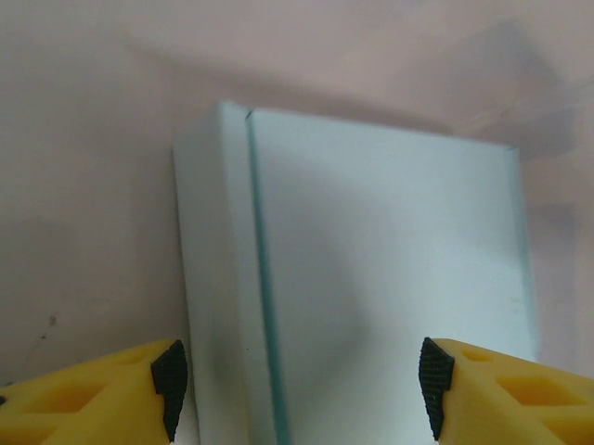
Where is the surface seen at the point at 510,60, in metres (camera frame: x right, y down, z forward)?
(0.168, -0.127, 0.284)

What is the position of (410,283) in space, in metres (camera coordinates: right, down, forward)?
(0.038, 0.021, 0.122)

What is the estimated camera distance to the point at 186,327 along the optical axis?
11.3cm

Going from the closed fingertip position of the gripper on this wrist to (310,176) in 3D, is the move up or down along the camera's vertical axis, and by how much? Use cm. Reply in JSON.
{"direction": "up", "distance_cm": 4.8}

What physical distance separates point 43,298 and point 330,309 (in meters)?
0.07

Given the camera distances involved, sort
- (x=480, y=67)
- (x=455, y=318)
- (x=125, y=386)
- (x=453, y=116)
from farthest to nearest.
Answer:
1. (x=480, y=67)
2. (x=453, y=116)
3. (x=455, y=318)
4. (x=125, y=386)

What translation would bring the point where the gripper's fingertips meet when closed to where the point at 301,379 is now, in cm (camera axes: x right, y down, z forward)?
(-0.1, 0.6, 0.2)

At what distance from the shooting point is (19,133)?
0.301ft

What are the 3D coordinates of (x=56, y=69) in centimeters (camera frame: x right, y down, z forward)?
(-6.5, -4.1, 9.8)

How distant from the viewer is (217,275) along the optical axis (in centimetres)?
9.6

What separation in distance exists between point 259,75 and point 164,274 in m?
0.08

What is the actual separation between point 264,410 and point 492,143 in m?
0.24

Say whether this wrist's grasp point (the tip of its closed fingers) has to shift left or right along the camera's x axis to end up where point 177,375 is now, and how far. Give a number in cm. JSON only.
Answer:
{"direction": "left", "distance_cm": 3.1}

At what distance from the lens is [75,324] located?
0.314 feet

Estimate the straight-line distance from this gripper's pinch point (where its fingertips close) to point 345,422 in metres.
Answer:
0.03

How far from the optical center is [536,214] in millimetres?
291

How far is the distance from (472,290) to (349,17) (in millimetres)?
135

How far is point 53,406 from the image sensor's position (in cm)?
6.6

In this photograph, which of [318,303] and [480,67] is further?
[480,67]

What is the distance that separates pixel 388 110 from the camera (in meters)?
0.18

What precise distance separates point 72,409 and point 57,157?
0.207 feet

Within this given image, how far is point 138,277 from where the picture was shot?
106mm

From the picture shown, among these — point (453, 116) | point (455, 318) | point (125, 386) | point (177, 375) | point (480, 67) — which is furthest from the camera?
point (480, 67)

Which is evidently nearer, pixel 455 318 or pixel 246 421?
pixel 246 421

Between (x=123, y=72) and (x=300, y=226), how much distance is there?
2.77 inches

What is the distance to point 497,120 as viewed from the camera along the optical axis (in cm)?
25.9
